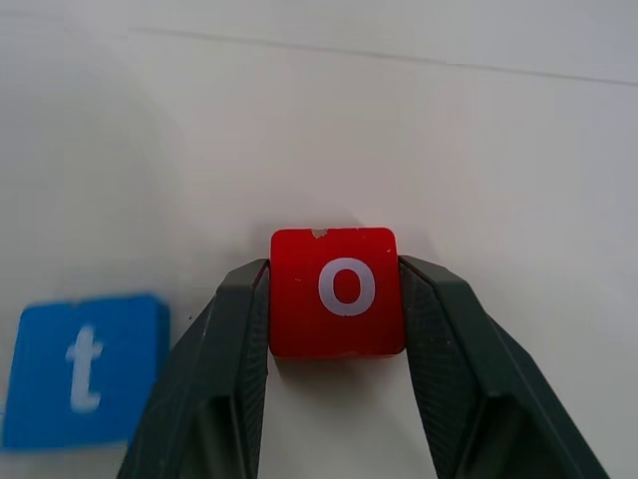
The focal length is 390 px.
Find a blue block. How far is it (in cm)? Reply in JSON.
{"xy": [90, 358], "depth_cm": 9.1}
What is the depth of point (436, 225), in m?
0.124
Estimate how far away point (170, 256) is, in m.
0.120
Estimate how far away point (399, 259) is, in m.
0.098
